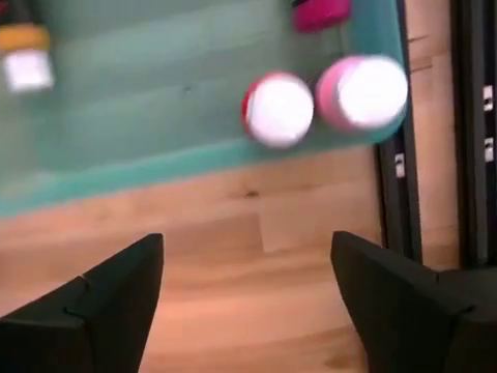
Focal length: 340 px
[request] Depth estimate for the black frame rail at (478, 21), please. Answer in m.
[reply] 0.205m
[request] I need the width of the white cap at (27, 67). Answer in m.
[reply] 0.029m
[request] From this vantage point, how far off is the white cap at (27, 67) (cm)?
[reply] 21.8cm
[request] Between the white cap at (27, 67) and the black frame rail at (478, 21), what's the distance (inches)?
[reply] 11.3in
